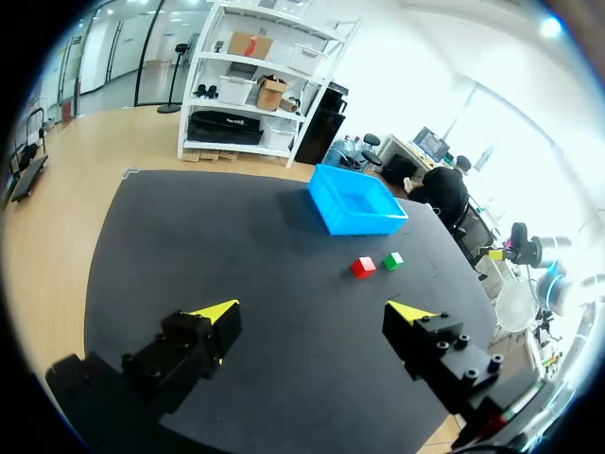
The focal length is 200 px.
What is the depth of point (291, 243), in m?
0.360
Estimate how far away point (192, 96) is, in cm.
112.8
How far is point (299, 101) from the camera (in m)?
1.695
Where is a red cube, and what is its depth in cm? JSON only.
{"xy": [363, 268], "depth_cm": 35.4}
